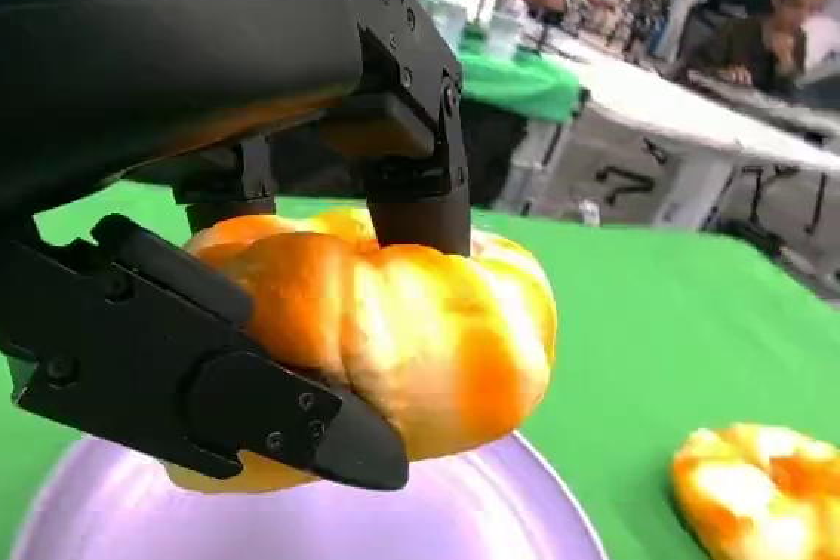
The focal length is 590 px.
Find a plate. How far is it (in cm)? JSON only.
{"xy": [486, 528], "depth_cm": 23.4}
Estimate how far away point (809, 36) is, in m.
2.393
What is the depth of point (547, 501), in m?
0.237
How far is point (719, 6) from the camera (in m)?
2.727
